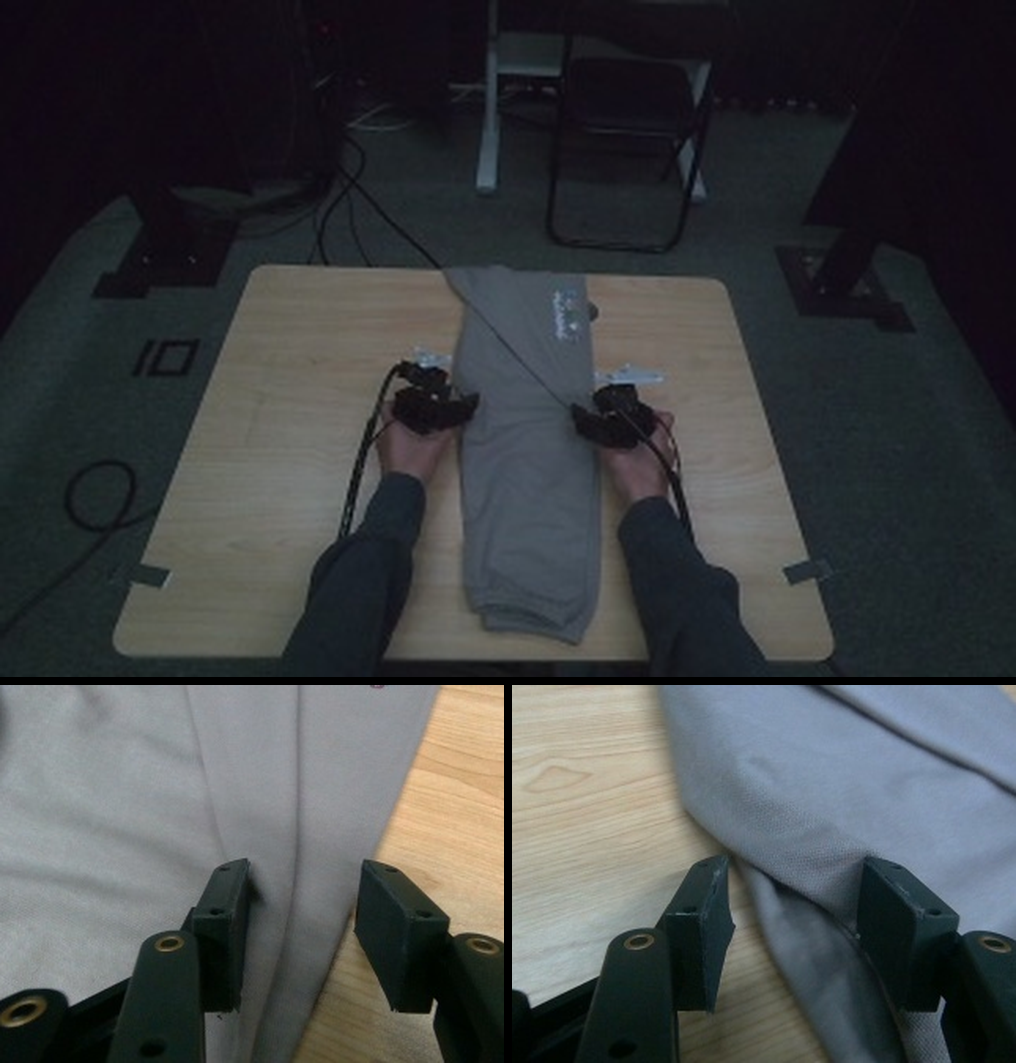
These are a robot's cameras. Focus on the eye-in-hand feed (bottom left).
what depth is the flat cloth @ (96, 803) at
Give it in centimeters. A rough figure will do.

Somewhere near 14 centimeters.

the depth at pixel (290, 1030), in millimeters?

Somewhere near 97 millimeters.

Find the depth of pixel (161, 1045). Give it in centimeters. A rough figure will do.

I'd estimate 5 centimeters.

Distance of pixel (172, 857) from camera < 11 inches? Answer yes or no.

Yes.

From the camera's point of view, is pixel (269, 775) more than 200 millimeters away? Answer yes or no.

No.

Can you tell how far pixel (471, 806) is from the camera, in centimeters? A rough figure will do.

13 centimeters.

